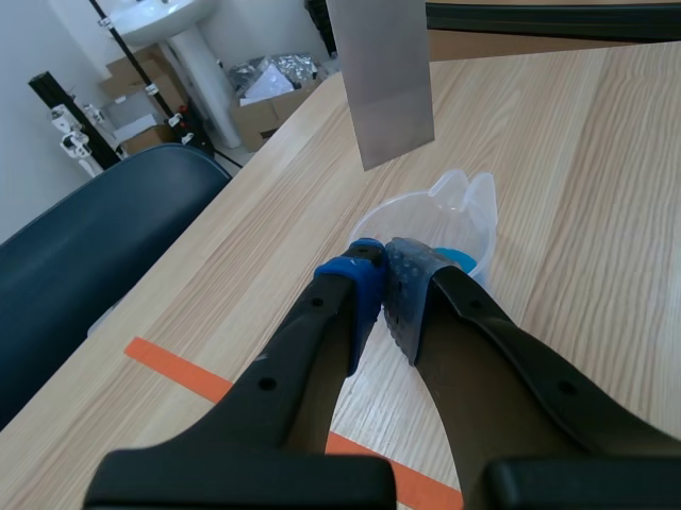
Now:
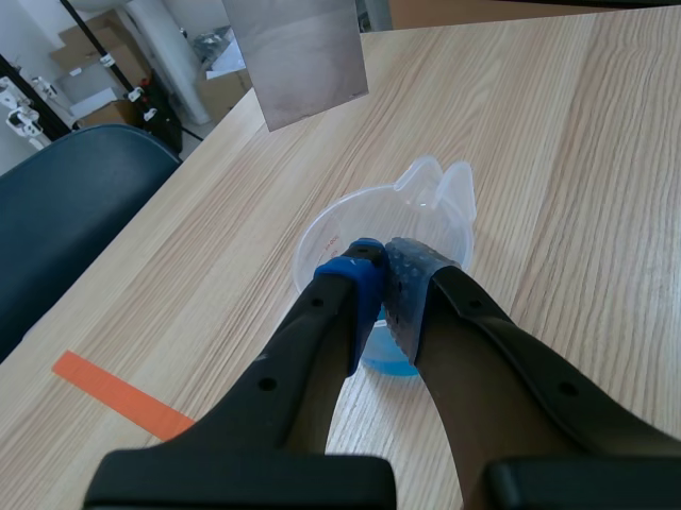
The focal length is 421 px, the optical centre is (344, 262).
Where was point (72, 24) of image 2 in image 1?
[120, 57]
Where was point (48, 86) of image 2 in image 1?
[97, 113]
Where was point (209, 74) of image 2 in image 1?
[242, 102]
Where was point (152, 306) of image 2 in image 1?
[210, 299]
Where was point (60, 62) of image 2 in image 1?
[107, 91]
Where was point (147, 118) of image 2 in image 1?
[184, 142]
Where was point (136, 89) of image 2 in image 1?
[176, 115]
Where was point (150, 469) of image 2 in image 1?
on the gripper
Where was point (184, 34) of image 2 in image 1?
[220, 65]
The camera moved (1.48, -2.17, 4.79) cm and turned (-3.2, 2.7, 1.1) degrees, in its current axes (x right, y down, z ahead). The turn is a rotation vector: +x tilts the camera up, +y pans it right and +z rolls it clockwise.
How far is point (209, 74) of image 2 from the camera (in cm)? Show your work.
Match in image 1: (242, 102)
Lens distortion: small
Without the rotation = (242, 102) rotated by (3.2, -2.7, -1.1) degrees = (215, 74)
Shift in x = 215 - 209 = 6 px, too small to triangulate
Estimated depth ≈ 196.7 cm
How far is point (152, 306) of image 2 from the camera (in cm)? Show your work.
Match in image 1: (210, 299)
Lens distortion: small
Without the rotation = (210, 299) rotated by (3.2, -2.7, -1.1) degrees = (189, 279)
Shift in x = 189 - 152 = 37 px
Pixels from centre = 189 - 344 = -155 px
Depth = (focal length · move right - pixels from centre · move ahead) / shift = (421 · 1.48 - (-155) · 4.79) / 37 = (623.08 - (-742.45)) / 37 = 1365.53 / 37 = 36.9 cm
